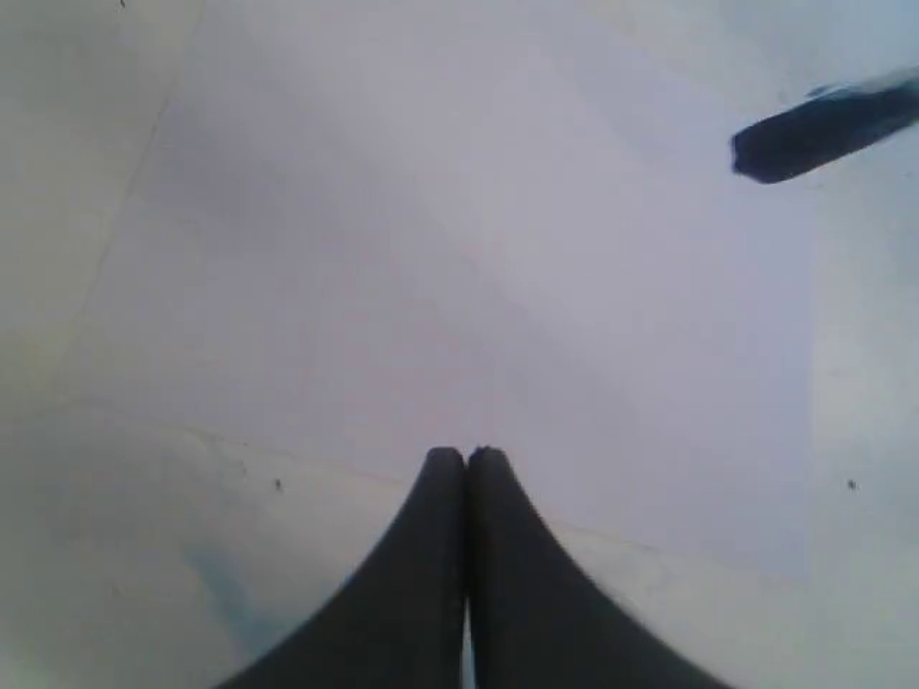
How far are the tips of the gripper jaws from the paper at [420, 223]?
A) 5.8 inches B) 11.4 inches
A) 5.8 inches
